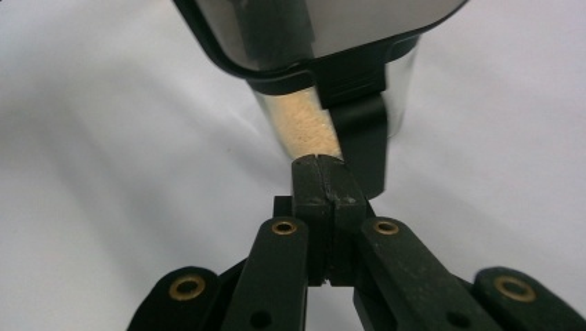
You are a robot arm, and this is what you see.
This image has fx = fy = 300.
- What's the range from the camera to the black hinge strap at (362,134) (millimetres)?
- 94mm
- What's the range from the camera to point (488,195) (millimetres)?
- 145mm
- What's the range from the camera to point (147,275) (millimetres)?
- 167mm
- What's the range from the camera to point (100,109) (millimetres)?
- 237mm
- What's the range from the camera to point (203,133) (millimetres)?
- 203mm
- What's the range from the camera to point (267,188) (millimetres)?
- 174mm
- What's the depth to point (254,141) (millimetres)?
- 190mm
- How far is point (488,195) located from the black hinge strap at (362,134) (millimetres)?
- 92mm
